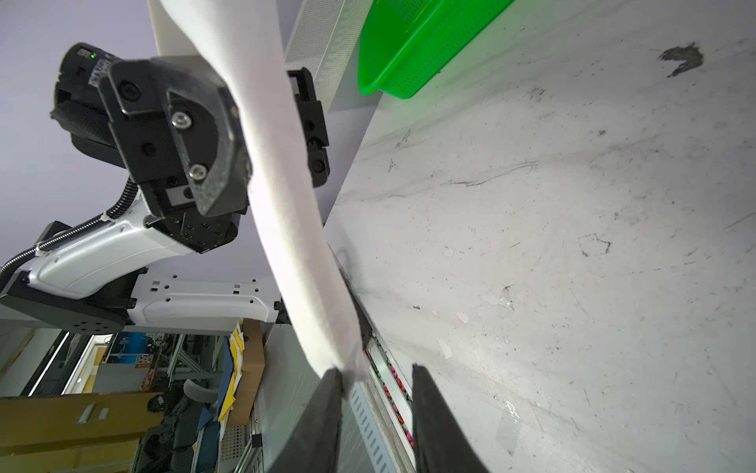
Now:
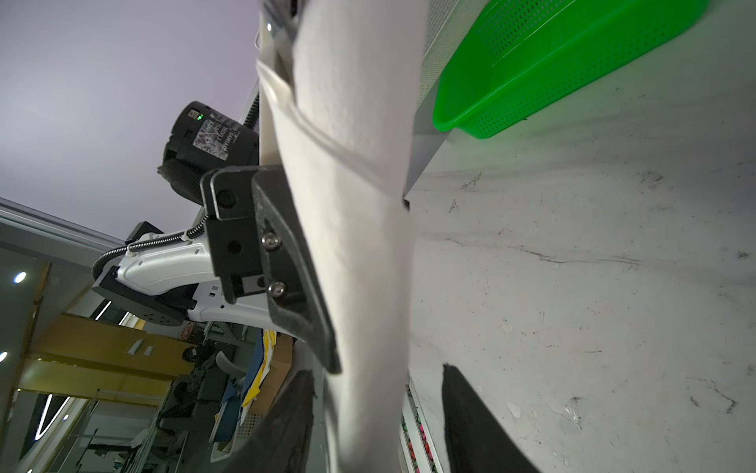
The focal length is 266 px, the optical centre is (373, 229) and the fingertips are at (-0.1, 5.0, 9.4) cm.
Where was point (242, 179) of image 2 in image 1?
[141, 68]
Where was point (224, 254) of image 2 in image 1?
[139, 157]
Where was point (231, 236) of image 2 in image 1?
[143, 137]
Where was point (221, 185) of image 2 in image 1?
[119, 75]
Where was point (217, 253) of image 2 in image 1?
[132, 157]
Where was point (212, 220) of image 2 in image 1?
[118, 118]
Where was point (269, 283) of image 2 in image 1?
[189, 168]
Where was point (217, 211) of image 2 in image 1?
[122, 105]
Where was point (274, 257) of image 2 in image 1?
[187, 139]
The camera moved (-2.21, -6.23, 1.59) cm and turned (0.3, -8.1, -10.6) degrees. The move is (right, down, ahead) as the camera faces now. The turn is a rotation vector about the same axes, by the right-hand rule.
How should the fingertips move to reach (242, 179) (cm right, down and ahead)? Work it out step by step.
Same point in image 1: (141, 68)
Lens distortion: small
Without the rotation = (141, 68) rotated by (-0.3, 8.1, 10.6) degrees = (229, 52)
Disparity in y = 52 − 179 = -127 px
Pixels from centre = 52 − 229 = -177 px
Depth = (focal length × move down − pixels from centre × move ahead) / disparity = (266 × (-6.23) − (-177) × 1.59) / (-127) = (-1657.18 − (-281.43)) / (-127) = -1375.75 / (-127) = 10.8 cm
Right of the camera ≈ -5.4 cm
Down from the camera ≈ -1.9 cm
From the fingertips = (right, down, depth) − fingertips = (-5.4, -1.9, 10.8) − (-0.1, 5.0, 9.4) = (-5.3, -6.9, 1.4) cm
Between the fingers? no
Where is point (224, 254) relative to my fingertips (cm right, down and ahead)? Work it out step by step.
Same point in image 1: (139, 157)
Lens distortion: small
Without the rotation = (139, 157) rotated by (-0.3, 8.1, 10.6) degrees = (213, 131)
Disparity in y = 131 − 254 = -123 px
Pixels from centre = 131 − 229 = -98 px
Depth = (focal length × move down − pixels from centre × move ahead) / disparity = (266 × (-6.23) − (-98) × 1.59) / (-123) = (-1657.18 − (-155.82)) / (-123) = -1501.36 / (-123) = 12.2 cm
Right of the camera = (x − centre x) × depth / focal length = (224 − 373) × 12.2 / 266 = -6.8 cm
Down from the camera = (y − centre y) × depth / focal length = (254 − 229) × 12.2 / 266 = 1.1 cm
From the fingertips = (right, down, depth) − fingertips = (-6.8, 1.1, 12.2) − (-0.1, 5.0, 9.4) = (-6.7, -3.9, 2.8) cm
Between the fingers? no
